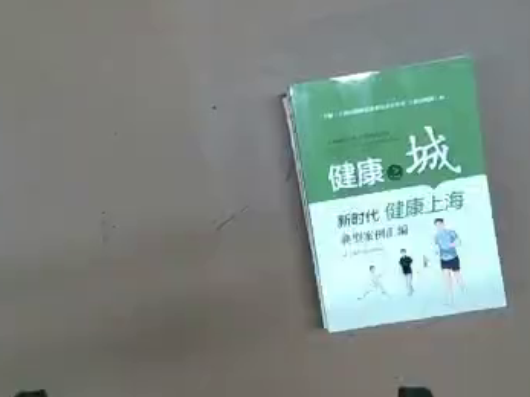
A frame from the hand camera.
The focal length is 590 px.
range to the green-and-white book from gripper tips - 0.43 metres
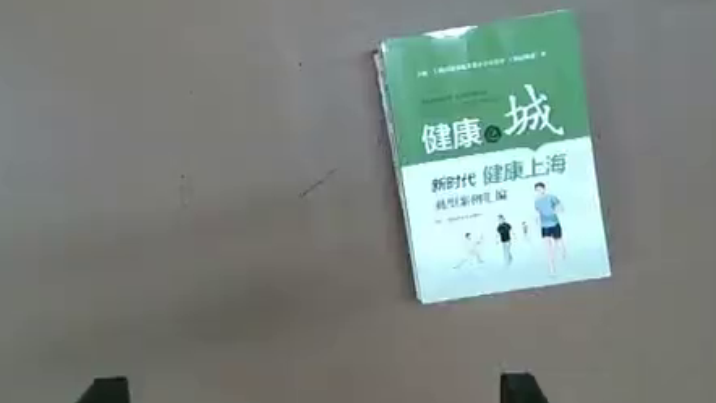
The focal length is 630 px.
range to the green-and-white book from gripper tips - 0.43 metres
